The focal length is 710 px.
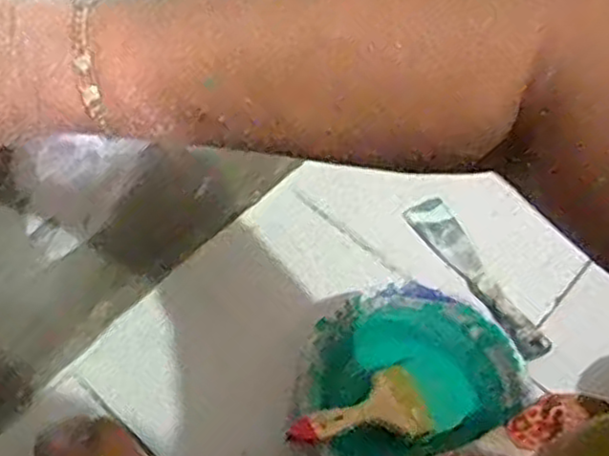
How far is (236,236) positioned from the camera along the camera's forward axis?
764 mm

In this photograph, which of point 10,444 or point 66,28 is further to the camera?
point 10,444

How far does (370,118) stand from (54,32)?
0.132 metres

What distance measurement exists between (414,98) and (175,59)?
95 millimetres

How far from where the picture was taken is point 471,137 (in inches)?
11.19

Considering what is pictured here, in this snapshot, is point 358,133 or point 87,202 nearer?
point 358,133

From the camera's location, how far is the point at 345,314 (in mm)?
660

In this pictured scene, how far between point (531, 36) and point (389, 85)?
2.17 inches

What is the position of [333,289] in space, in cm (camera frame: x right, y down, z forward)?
(3.0, 6.5, 75.2)

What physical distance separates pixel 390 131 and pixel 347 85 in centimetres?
2.7

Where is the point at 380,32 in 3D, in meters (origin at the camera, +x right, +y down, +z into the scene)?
(0.029, -0.076, 0.276)

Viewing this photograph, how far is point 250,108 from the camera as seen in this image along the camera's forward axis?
293 millimetres

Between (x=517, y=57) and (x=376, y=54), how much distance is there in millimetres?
53

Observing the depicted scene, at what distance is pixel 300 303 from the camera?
0.751 metres

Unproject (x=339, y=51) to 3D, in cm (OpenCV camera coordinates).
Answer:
(1.4, -6.9, 27.7)

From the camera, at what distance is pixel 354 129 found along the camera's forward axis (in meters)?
0.297

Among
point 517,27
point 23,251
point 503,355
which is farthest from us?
point 503,355

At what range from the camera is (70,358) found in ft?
2.238

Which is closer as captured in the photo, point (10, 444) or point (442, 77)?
point (442, 77)

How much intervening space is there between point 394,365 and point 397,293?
6.7cm

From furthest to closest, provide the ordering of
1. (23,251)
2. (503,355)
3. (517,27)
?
(503,355), (23,251), (517,27)

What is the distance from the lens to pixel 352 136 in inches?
11.80

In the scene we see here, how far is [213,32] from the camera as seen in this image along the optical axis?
280 mm
